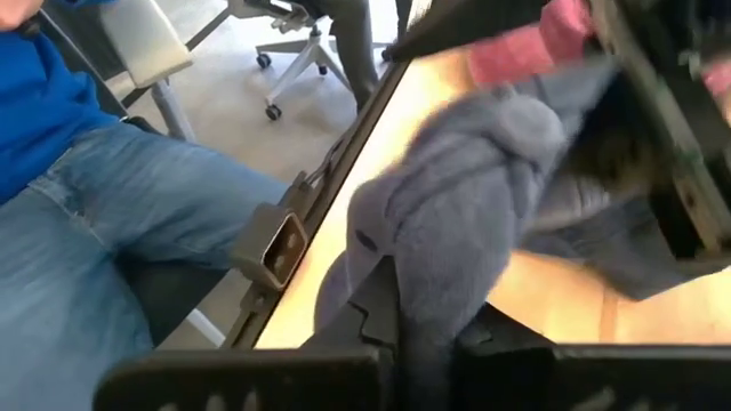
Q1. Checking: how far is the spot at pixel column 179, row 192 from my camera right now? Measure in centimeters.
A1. 57.9

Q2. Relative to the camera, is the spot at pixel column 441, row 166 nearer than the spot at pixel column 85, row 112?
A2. Yes.

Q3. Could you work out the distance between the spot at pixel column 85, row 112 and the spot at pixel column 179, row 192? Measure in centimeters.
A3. 21.5

